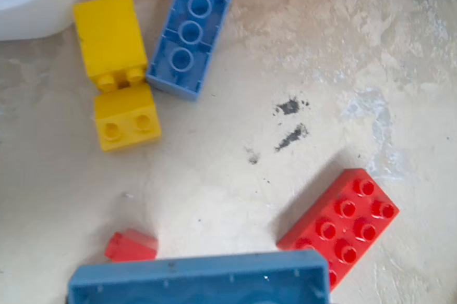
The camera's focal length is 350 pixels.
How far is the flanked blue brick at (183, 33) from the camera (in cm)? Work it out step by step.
True size ~ 3.1 cm
Edge pixels: (164, 27), (215, 45)
Size in pixels = sqrt((215 - 164)**2 + (45 - 27)**2) = 54 px
Depth = focal length * true size / size in pixels = 350 * 3.1 / 54 = 20.1 cm
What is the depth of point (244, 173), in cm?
21.4
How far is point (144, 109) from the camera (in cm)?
18.5
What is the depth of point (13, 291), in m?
0.192
